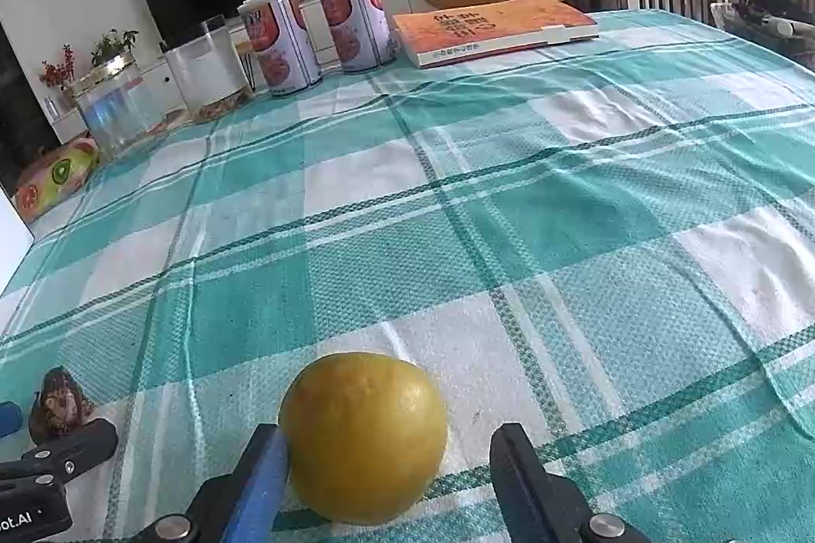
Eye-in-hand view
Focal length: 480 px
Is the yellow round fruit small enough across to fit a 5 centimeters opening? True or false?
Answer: true
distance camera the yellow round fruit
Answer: 10.0 centimeters or so.
